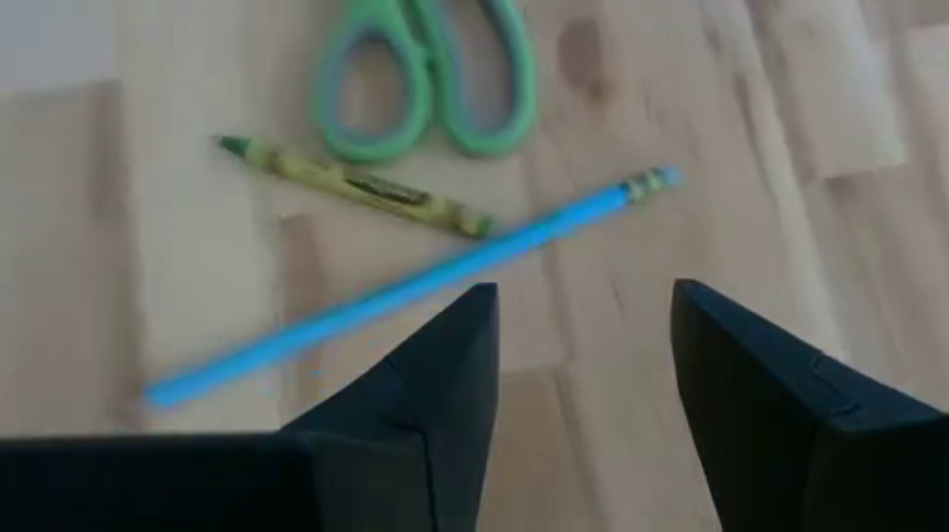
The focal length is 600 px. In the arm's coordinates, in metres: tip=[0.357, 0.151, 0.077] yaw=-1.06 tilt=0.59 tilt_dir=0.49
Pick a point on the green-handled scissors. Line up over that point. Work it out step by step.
Green-handled scissors: at (410, 26)
Spot straight below the gripper: (556, 321)
Offset right in the picture ≈ -0.050 m
Offset up in the picture ≈ 0.098 m
Picture right, in the arm's axes = (cos(yaw), sin(yaw)) = (cos(-1.06), sin(-1.06)) = (0.489, -0.872)
Picture up, in the arm's axes = (-sin(yaw), cos(yaw)) = (0.872, 0.489)
Move = offset right × picture right + offset up × picture up = -0.050 × (0.489, -0.872) + 0.098 × (0.872, 0.489) = (0.061, 0.092) m
New position = tip + move = (0.357, 0.151) + (0.061, 0.092) = (0.418, 0.243) m
Distance to move = √(0.061² + 0.092²) = 0.110 m
Lined up to begin with (within 0.02 m)? 0.110 ≥ 0.02, so no
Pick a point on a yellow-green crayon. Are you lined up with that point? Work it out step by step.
Yellow-green crayon: at (355, 184)
Spot straight below the gripper: (556, 321)
Offset right in the picture ≈ -0.064 m
Offset up in the picture ≈ 0.041 m
Picture right, in the arm's axes = (cos(yaw), sin(yaw)) = (cos(-1.06), sin(-1.06)) = (0.489, -0.872)
Picture up, in the arm's axes = (-sin(yaw), cos(yaw)) = (0.872, 0.489)
Move = offset right × picture right + offset up × picture up = -0.064 × (0.489, -0.872) + 0.041 × (0.872, 0.489) = (0.004, 0.076) m
New position = tip + move = (0.357, 0.151) + (0.004, 0.076) = (0.361, 0.227) m
Distance to move = √(0.004² + 0.076²) = 0.076 m
Lined up (within 0.02 m)? 0.076 ≥ 0.02, so no
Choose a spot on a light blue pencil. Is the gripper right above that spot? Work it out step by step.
Light blue pencil: at (408, 292)
Spot straight below the gripper: (556, 321)
Offset right in the picture ≈ -0.046 m
Offset up in the picture ≈ 0.008 m
Picture right, in the arm's axes = (cos(yaw), sin(yaw)) = (cos(-1.06), sin(-1.06)) = (0.489, -0.872)
Picture up, in the arm's axes = (-sin(yaw), cos(yaw)) = (0.872, 0.489)
Move = offset right × picture right + offset up × picture up = -0.046 × (0.489, -0.872) + 0.008 × (0.872, 0.489) = (-0.016, 0.044) m
New position = tip + move = (0.357, 0.151) + (-0.016, 0.044) = (0.341, 0.195) m
Distance to move = √((-0.016)² + 0.044²) = 0.047 m
Lined up (within 0.02 m)? 0.047 ≥ 0.02, so no
